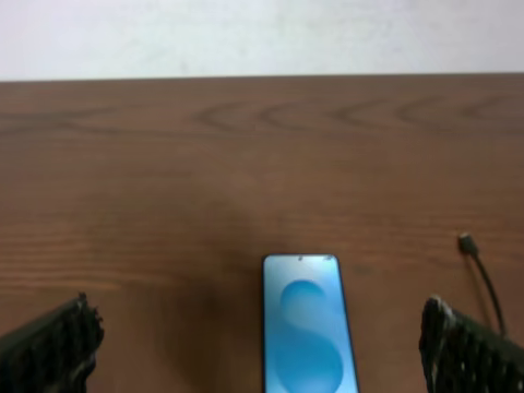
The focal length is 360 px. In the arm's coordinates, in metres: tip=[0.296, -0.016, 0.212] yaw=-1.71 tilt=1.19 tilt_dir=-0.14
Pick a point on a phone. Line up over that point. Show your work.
Phone: pixel (308, 350)
Where the gripper would land: below the image
Gap right in the image ≈ 0.044 m
Gap up in the image ≈ 0.063 m
Image right, in the arm's axes = (cos(yaw), sin(yaw)) = (cos(-1.71), sin(-1.71)) = (-0.139, -0.990)
Image up, in the arm's axes = (-sin(yaw), cos(yaw)) = (0.990, -0.139)
Move = gap right × image right + gap up × image up = 0.044 × (-0.139, -0.990) + 0.063 × (0.990, -0.139) = (0.056, -0.052) m
Target = tip + move = (0.296, -0.016) + (0.056, -0.052) = (0.352, -0.068) m
Distance to move = √(0.056² + (-0.052)²) = 0.076 m
Lined up before moving (within 0.02 m)? 0.076 ≥ 0.02, so no
